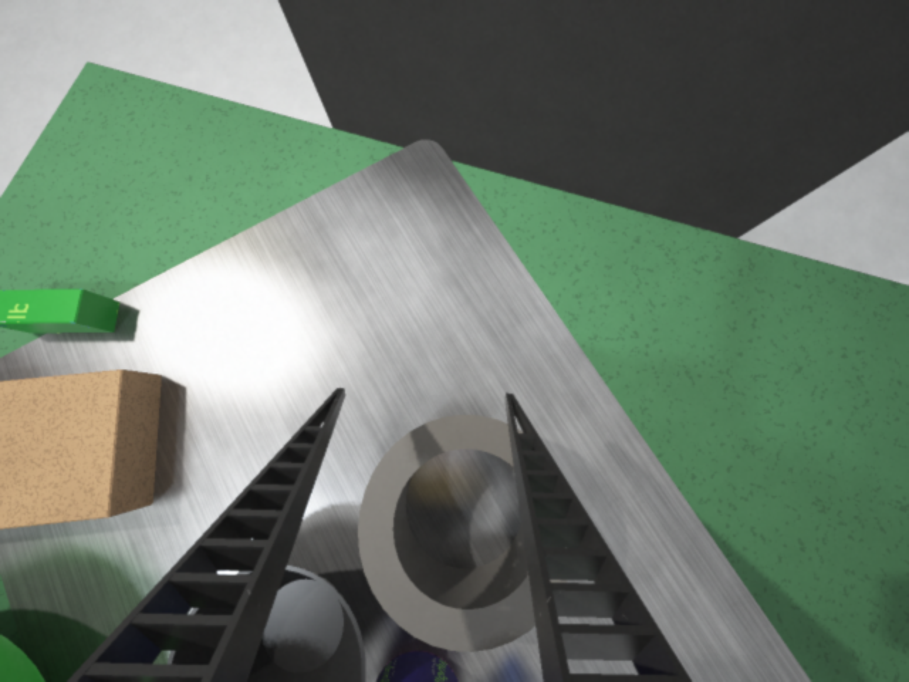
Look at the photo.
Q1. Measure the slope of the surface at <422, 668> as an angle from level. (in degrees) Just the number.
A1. 90

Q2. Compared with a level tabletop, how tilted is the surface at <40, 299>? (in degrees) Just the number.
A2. 0

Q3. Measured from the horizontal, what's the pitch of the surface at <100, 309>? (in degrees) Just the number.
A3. 90

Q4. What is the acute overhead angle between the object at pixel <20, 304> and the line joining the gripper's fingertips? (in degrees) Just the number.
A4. 2

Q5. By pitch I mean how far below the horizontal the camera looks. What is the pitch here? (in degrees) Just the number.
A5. 78

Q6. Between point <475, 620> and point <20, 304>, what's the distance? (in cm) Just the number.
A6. 34

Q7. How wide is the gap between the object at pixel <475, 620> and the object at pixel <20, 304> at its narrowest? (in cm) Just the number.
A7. 22

